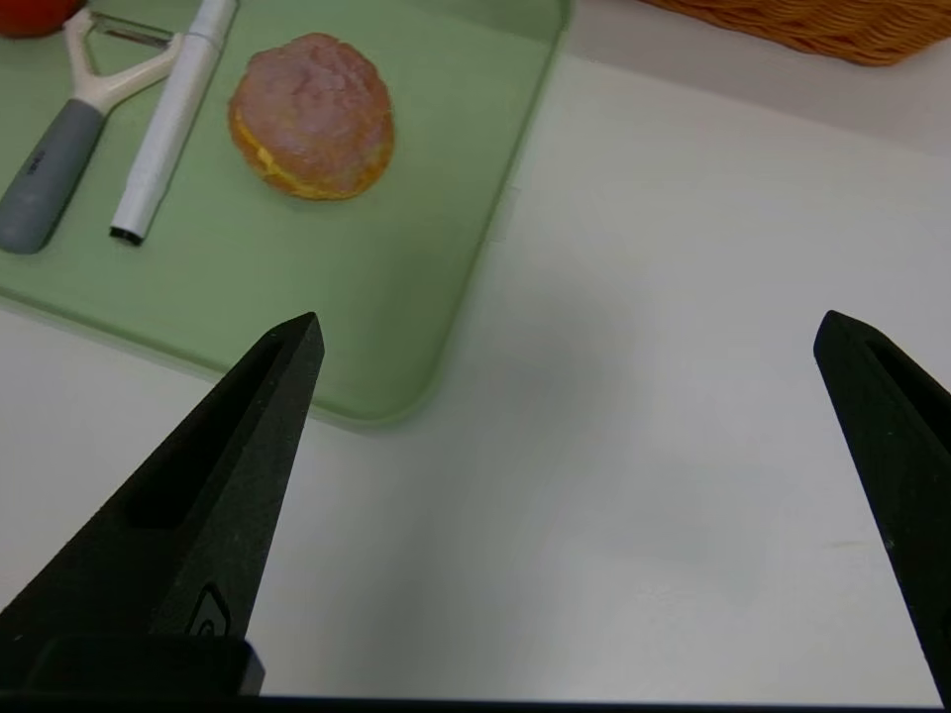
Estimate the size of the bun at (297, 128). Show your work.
True span ≈ 7.4 cm
Opposite edges: (243, 156), (386, 84)
Span in the image = √((386 − 243)² + (156 − 84)²) = 160 px
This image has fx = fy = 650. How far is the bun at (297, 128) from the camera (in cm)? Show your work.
Distance from the camera = focal length × true span / span in the image = 650 × 7.4 / 160 = 30.1 cm
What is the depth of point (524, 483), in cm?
29.8
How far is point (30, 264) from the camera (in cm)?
32.5
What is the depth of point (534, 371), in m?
0.31
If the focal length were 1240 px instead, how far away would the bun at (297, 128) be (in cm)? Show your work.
Distance from the camera = focal length × true span / span in the image = 1240 × 7.4 / 160 = 57.4 cm
